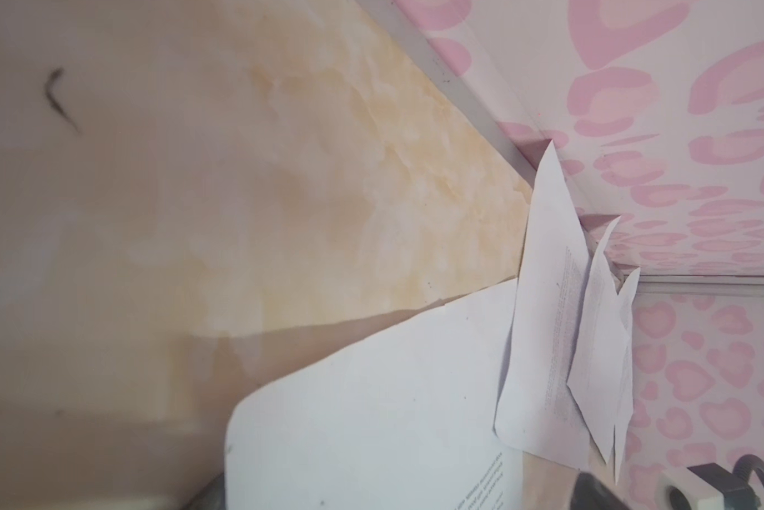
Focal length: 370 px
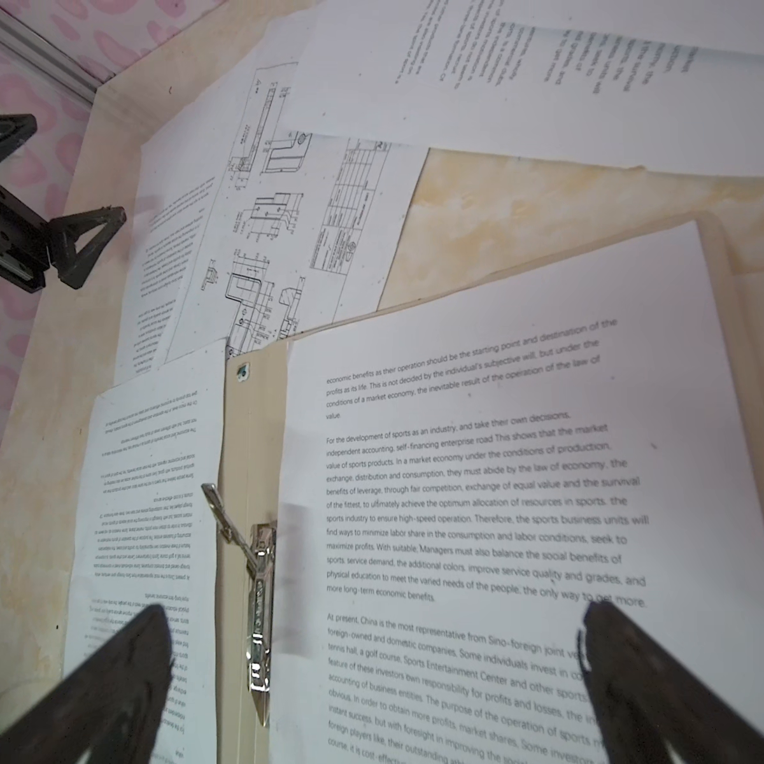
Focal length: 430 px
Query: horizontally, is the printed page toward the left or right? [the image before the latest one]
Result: right
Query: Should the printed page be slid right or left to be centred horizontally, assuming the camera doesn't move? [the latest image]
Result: left
